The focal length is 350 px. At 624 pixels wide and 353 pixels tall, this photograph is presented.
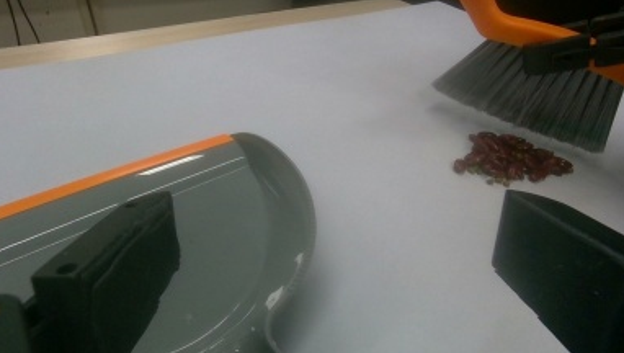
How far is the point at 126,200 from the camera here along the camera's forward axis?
200 millimetres

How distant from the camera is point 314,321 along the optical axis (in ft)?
0.55

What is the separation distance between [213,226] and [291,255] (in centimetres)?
4.7

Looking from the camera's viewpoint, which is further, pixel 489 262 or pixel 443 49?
pixel 443 49

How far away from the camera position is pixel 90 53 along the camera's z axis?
36.7cm

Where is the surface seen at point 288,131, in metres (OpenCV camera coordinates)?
(-0.019, -0.035, 0.279)

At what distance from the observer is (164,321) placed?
15.4 centimetres

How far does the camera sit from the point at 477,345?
170 millimetres

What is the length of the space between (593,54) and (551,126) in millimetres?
87

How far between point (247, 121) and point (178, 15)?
4.559ft

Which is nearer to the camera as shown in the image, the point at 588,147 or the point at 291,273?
the point at 291,273

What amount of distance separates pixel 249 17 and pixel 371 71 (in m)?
0.24

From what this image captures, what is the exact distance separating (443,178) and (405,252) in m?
0.08

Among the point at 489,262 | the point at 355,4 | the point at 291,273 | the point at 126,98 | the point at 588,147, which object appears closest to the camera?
the point at 291,273

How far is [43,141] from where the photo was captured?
0.23 meters

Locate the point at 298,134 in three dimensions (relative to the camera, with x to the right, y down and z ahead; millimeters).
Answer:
(-11, -32, 277)

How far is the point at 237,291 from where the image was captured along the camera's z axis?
171 millimetres

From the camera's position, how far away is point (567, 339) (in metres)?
0.07

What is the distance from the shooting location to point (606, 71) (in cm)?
25.3

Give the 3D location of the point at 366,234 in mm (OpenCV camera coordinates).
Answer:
(32, 35, 212)

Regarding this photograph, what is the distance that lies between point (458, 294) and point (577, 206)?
14.0 centimetres

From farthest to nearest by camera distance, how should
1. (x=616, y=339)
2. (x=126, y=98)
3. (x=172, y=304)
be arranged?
1. (x=126, y=98)
2. (x=172, y=304)
3. (x=616, y=339)

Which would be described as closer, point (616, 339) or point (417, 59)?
point (616, 339)
